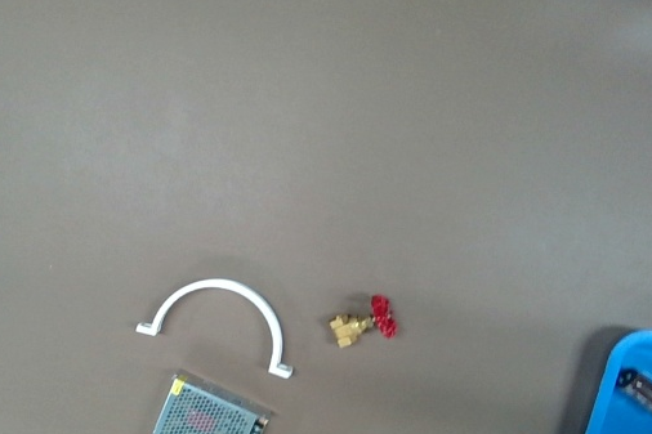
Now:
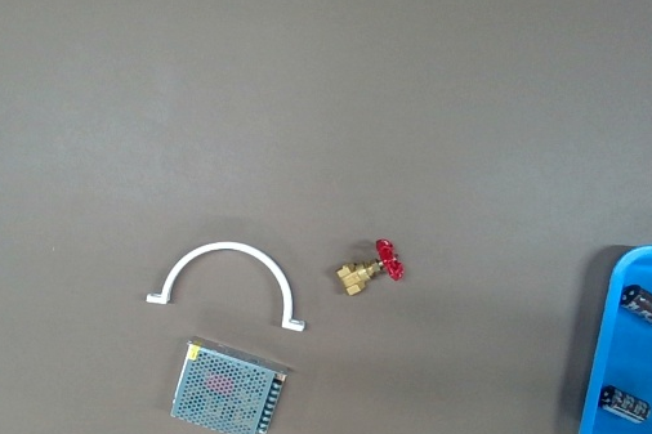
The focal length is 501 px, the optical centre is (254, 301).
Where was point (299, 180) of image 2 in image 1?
[301, 227]
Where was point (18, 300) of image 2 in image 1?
[10, 314]
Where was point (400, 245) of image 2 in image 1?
[396, 302]
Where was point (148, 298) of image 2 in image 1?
[138, 327]
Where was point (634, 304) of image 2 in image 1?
[631, 388]
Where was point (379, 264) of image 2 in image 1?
[372, 320]
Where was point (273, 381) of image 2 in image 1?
[255, 424]
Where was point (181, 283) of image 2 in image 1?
[172, 316]
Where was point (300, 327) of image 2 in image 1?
[288, 373]
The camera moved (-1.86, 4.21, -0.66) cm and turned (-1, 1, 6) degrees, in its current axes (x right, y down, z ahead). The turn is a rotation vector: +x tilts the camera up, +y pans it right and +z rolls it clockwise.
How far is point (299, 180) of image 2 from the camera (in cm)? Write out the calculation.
Same point in image 1: (301, 227)
Lens distortion: small
Without the rotation = (301, 227) rotated by (1, -1, -6) degrees = (284, 214)
Disparity in y = 214 - 180 = 34 px
Pixels from centre = 214 - 301 = -87 px
Depth = (focal length × move down - pixels from centre × move ahead) / disparity = (501 × 4.21 - (-87) × (-0.66)) / 34 = (2109.21 - 57.42) / 34 = 2051.79 / 34 = 60.3 cm
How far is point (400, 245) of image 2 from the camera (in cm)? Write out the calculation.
Same point in image 1: (396, 302)
Lens distortion: small
Without the rotation = (396, 302) rotated by (1, -1, -6) degrees = (386, 279)
Disparity in y = 279 - 245 = 34 px
Pixels from centre = 279 - 301 = -22 px
Depth = (focal length × move down - pixels from centre × move ahead) / disparity = (501 × 4.21 - (-22) × (-0.66)) / 34 = (2109.21 - 14.52) / 34 = 2094.69 / 34 = 61.6 cm
